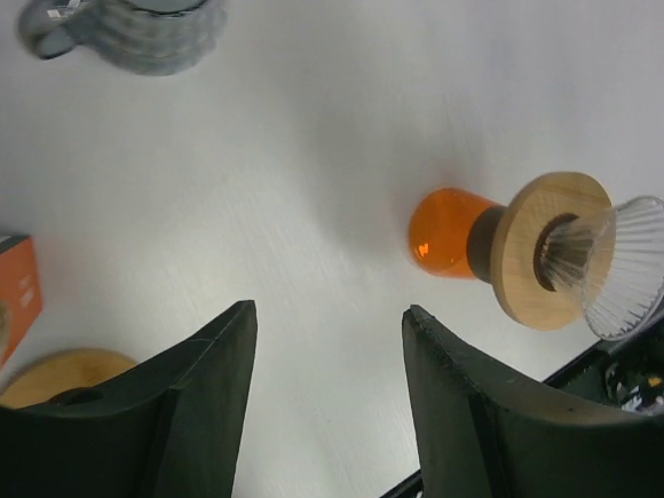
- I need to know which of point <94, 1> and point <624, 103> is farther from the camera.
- Point <624, 103>
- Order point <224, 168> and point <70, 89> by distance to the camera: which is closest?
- Point <70, 89>
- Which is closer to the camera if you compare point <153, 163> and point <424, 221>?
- Point <153, 163>
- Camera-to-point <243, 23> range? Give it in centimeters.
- 34.1 centimeters
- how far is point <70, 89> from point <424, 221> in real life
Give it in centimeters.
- 30.3 centimeters
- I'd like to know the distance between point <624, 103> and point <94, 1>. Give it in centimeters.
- 57.2 centimeters
